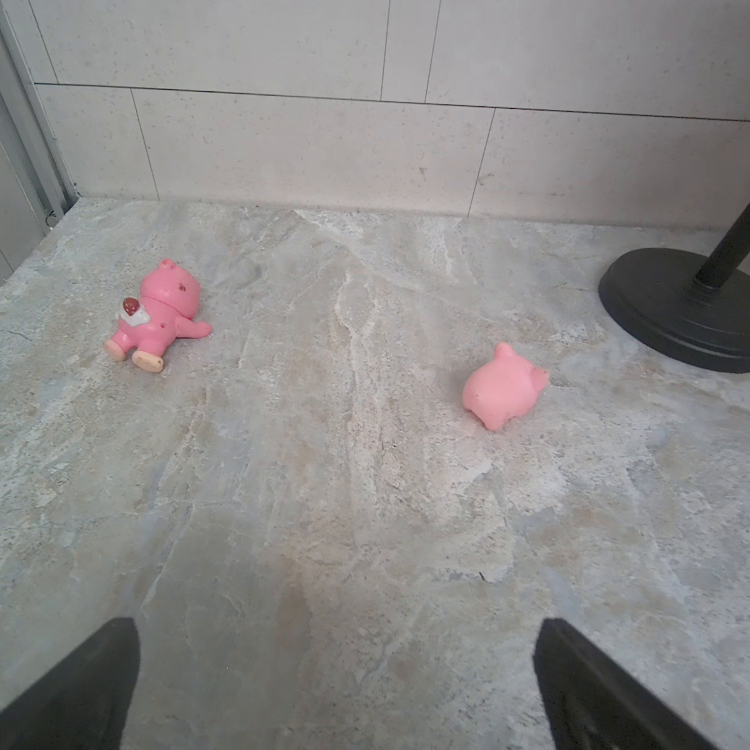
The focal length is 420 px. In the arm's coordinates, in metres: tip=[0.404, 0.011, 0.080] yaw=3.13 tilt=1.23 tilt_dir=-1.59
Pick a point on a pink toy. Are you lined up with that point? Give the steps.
Pink toy: pixel (157, 316)
Going straight down, the gripper lands at: (331, 700)
Offset right in the image: about -0.103 m
Offset up in the image: about 0.167 m
Image right, in the arm's axes = (cos(yaw), sin(yaw)) = (cos(3.13), sin(3.13)) = (-1.000, 0.012)
Image up, in the arm's axes = (-sin(yaw), cos(yaw)) = (-0.012, -1.000)
Move = offset right * image right + offset up * image up = -0.103 * (-1.000, 0.012) + 0.167 * (-0.012, -1.000) = (0.101, -0.168) m
Goal = tip + move = (0.404, 0.011) + (0.101, -0.168) = (0.505, -0.157) m
Length of the move = sqrt(0.101^2 + (-0.168)^2) = 0.196 m
Lined up (within 0.02 m)? 0.196 >= 0.02, so no
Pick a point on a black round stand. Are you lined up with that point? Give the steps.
Black round stand: pixel (724, 329)
Going straight down, the gripper lands at: (331, 700)
Offset right in the image: about 0.245 m
Offset up in the image: about 0.181 m
Image right, in the arm's axes = (cos(yaw), sin(yaw)) = (cos(3.13), sin(3.13)) = (-1.000, 0.012)
Image up, in the arm's axes = (-sin(yaw), cos(yaw)) = (-0.012, -1.000)
Move = offset right * image right + offset up * image up = 0.245 * (-1.000, 0.012) + 0.181 * (-0.012, -1.000) = (-0.247, -0.178) m
Goal = tip + move = (0.404, 0.011) + (-0.247, -0.178) = (0.157, -0.167) m
Length of the move = sqrt((-0.247)^2 + (-0.178)^2) = 0.304 m
Lined up (within 0.02 m)? 0.304 >= 0.02, so no
